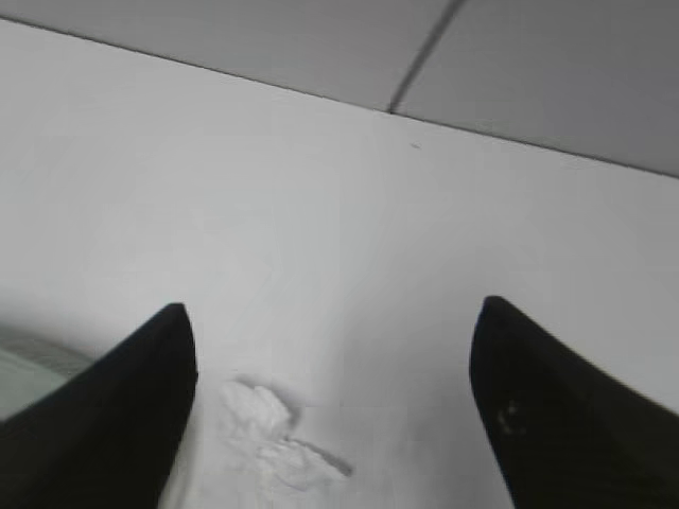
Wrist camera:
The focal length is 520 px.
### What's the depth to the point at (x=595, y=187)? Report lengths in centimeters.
37.6 centimeters

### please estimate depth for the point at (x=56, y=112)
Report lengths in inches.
14.3 inches

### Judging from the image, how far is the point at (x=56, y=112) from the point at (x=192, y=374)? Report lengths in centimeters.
31.5 centimeters

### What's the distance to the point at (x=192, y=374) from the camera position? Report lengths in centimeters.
11.9 centimeters

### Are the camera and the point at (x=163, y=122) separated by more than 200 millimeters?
yes

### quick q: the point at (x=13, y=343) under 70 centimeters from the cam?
yes

